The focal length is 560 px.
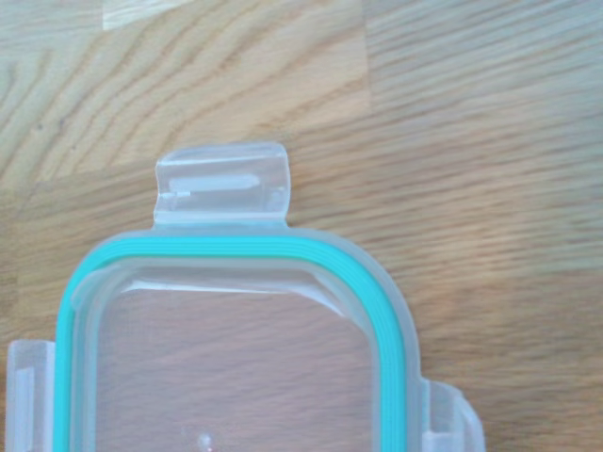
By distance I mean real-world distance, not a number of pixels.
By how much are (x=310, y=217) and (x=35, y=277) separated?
0.383 feet

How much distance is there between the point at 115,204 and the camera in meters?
0.203

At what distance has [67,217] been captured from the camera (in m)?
0.212

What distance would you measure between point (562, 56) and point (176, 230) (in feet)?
0.412

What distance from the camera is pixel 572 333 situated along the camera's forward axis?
14.0cm

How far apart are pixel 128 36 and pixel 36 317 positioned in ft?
0.362

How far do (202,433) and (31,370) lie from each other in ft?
0.258

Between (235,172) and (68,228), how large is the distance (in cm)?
7.4

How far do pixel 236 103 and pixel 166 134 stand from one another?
0.029 metres

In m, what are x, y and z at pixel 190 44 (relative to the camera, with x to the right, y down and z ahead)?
(-0.040, -0.062, 0.191)

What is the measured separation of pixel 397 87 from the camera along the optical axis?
0.528 ft

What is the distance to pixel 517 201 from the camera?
0.147m

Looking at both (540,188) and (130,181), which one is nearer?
(540,188)

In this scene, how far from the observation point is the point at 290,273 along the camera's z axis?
17.0 cm

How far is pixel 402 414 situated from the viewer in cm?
15.1

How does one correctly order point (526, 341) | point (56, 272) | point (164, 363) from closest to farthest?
point (526, 341) < point (164, 363) < point (56, 272)

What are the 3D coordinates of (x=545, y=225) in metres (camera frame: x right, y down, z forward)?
(0.059, -0.001, 0.144)

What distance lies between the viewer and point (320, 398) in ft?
0.537

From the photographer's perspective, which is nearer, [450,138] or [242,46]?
[450,138]

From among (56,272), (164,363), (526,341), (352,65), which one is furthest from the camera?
(56,272)

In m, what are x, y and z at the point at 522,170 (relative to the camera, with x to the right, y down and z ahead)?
(0.055, -0.015, 0.146)

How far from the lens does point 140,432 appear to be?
0.191m

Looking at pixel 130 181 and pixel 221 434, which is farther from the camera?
pixel 130 181
